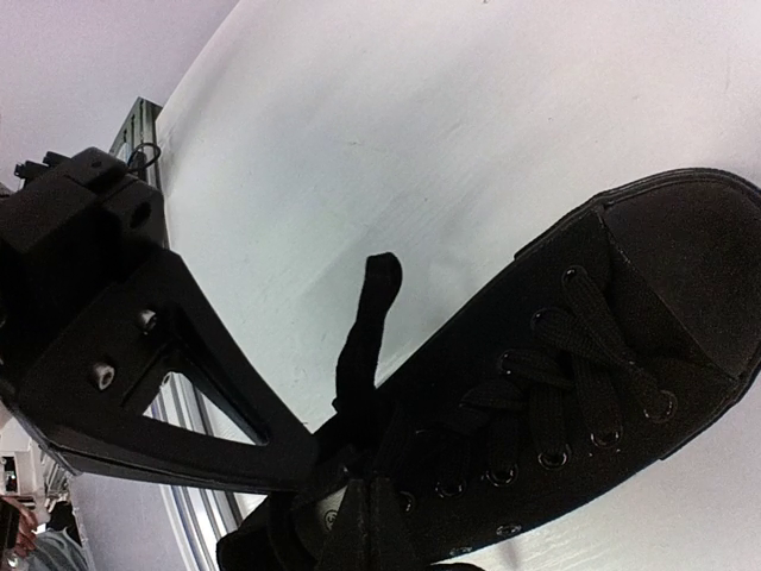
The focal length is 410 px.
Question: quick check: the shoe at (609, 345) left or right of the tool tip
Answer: I'm going with right.

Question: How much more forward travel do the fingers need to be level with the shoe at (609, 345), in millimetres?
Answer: I'd say 18 millimetres.

